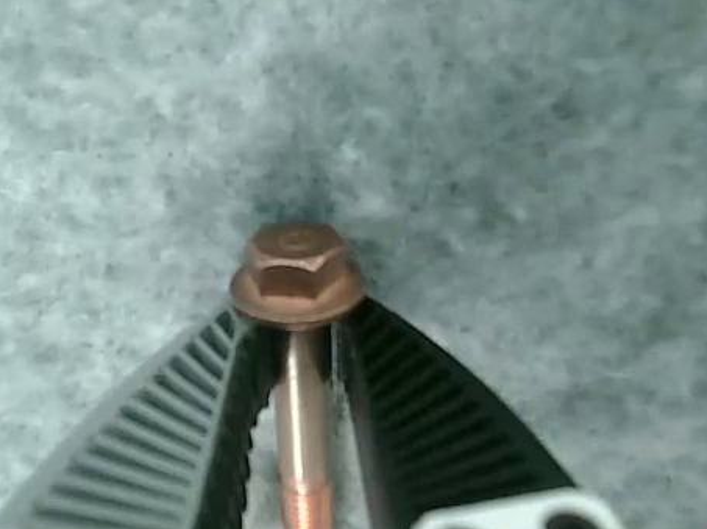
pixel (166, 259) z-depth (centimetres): 11.7
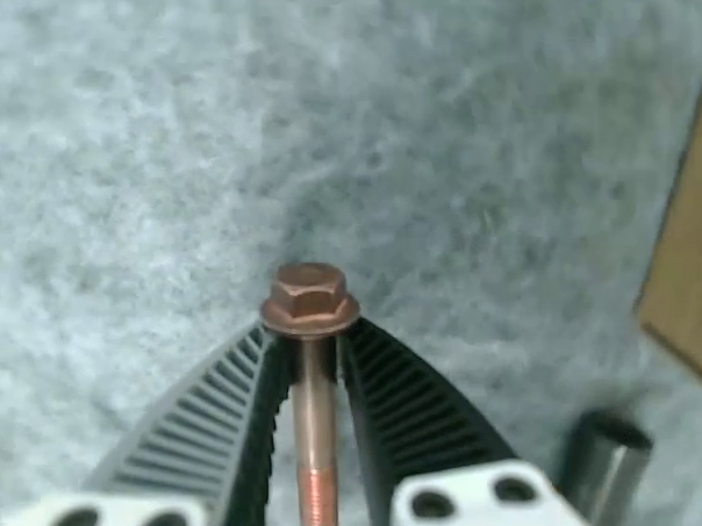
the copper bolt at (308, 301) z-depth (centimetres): 11.0
